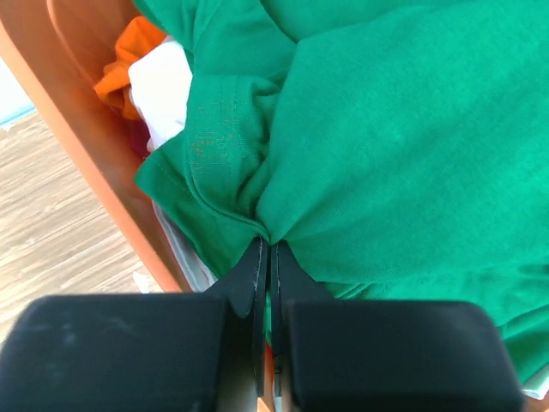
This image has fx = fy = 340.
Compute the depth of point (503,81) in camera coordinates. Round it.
From the viewpoint of this photo, point (503,81) is 0.12 m away.
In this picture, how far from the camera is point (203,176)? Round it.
In camera coordinates, point (203,176) has a depth of 0.14 m.
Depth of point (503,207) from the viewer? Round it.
The estimated depth of point (503,207) from the camera is 0.12 m.
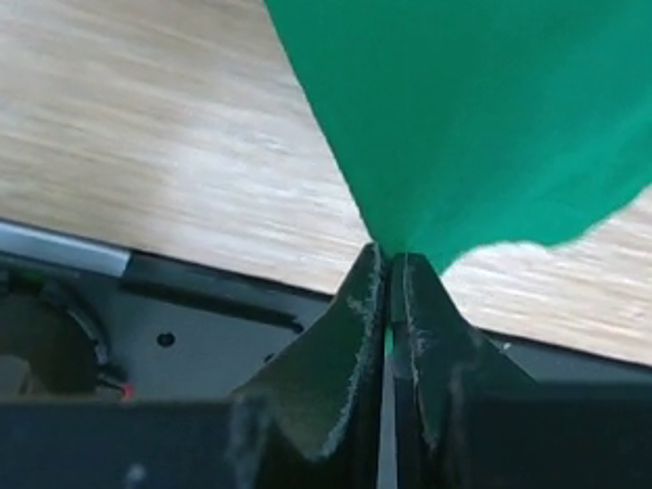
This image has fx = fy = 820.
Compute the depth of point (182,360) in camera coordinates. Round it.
From the viewpoint of this photo, point (182,360) is 0.32 m away.
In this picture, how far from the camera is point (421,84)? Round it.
In camera coordinates, point (421,84) has a depth of 0.27 m.
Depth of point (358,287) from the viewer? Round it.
The estimated depth of point (358,287) from the camera is 0.13 m.
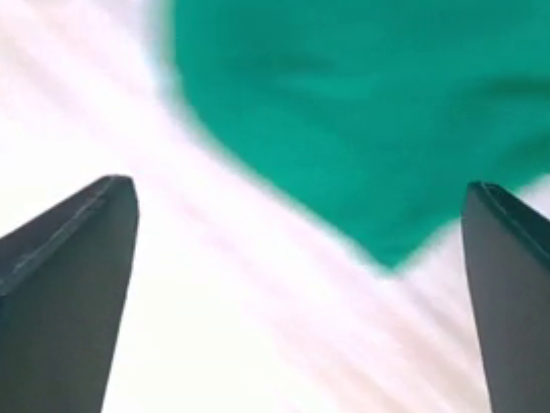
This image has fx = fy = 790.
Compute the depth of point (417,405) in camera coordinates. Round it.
From the viewpoint of this photo, point (417,405) is 0.27 m away.
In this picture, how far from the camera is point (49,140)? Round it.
In camera coordinates, point (49,140) has a depth of 0.24 m.
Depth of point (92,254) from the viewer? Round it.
The estimated depth of point (92,254) from the camera is 0.12 m.
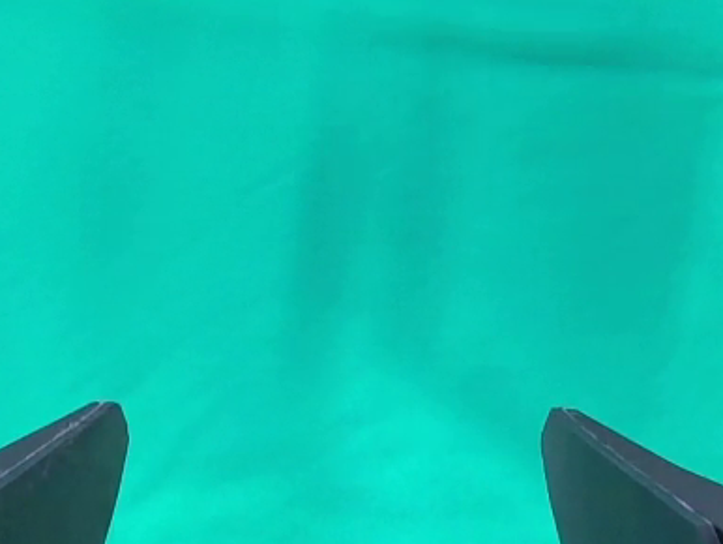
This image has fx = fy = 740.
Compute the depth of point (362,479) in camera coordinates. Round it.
From the viewpoint of this photo, point (362,479) is 0.31 m away.
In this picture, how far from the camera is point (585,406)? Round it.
In camera coordinates, point (585,406) has a depth of 0.30 m.
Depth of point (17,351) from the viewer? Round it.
The estimated depth of point (17,351) from the camera is 0.33 m.
